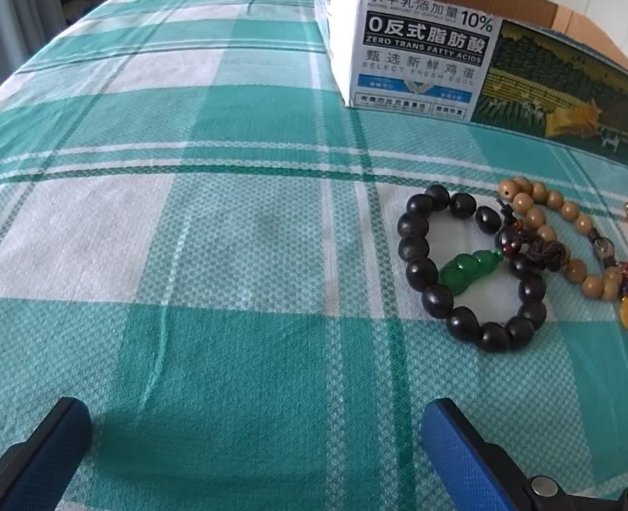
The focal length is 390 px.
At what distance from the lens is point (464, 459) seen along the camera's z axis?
8.2 cm

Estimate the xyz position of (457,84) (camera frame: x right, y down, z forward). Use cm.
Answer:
(9.4, -10.9, 22.2)

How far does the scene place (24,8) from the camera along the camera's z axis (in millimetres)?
1026

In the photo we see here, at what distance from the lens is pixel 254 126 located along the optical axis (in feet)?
0.68

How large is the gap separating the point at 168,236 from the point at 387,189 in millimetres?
102

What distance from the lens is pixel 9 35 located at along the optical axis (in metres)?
1.03

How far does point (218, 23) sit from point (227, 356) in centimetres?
35.5

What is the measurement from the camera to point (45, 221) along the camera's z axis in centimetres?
14.8

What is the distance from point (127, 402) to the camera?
0.340ft

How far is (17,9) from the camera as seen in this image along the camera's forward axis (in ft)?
3.29

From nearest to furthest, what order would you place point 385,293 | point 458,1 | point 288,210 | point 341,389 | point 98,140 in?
point 341,389 → point 385,293 → point 288,210 → point 98,140 → point 458,1

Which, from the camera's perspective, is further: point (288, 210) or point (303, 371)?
point (288, 210)

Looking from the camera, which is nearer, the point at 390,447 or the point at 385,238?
the point at 390,447

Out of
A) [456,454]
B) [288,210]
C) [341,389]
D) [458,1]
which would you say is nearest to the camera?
[456,454]

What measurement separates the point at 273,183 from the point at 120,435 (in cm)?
12.4

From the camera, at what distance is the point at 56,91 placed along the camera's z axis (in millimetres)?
237

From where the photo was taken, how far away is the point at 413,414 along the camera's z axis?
114mm

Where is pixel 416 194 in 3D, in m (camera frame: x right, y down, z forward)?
(0.046, -0.027, 0.169)

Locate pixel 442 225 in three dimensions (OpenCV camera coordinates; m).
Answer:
(0.059, -0.014, 0.172)

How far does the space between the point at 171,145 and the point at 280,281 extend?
10.5cm

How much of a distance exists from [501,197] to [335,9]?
148mm

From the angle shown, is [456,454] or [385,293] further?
[385,293]

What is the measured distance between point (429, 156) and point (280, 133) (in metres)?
0.08
